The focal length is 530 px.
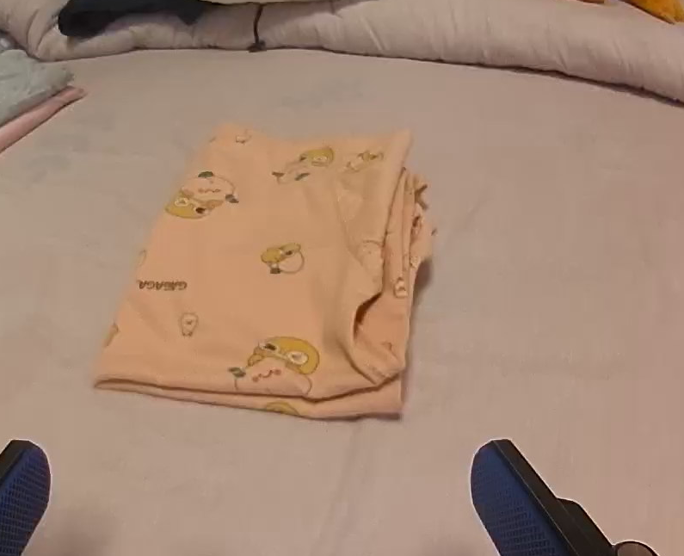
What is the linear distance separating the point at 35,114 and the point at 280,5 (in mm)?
350

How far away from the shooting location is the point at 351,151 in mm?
375

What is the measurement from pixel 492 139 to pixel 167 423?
36.6 cm

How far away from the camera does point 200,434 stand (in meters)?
0.255

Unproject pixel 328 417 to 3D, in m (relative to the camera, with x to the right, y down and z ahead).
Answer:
(-0.006, 0.069, 0.258)

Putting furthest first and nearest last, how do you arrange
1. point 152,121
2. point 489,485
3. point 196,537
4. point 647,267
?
1. point 152,121
2. point 647,267
3. point 196,537
4. point 489,485

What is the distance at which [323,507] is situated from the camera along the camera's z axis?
0.737 ft

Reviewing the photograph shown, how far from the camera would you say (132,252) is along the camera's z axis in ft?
1.216

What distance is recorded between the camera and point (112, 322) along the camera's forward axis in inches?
12.51

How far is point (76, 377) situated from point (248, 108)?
1.160 feet

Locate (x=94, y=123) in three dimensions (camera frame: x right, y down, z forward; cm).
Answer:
(-28.4, -18.5, 55.4)

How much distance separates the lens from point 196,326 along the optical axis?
0.290 m

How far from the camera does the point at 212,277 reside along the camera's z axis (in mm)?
307

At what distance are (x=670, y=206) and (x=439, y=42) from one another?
1.099 ft

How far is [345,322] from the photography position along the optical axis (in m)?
0.263

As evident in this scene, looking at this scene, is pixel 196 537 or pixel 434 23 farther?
pixel 434 23

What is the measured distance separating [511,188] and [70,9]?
2.304ft

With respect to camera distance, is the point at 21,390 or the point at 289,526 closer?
the point at 289,526

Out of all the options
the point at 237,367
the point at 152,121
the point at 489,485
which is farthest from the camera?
the point at 152,121

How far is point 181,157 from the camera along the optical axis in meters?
0.472

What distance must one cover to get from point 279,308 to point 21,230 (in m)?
0.280

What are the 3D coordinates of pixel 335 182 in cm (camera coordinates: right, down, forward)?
(-0.4, -6.3, 34.4)

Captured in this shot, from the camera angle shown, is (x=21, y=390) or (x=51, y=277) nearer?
(x=21, y=390)
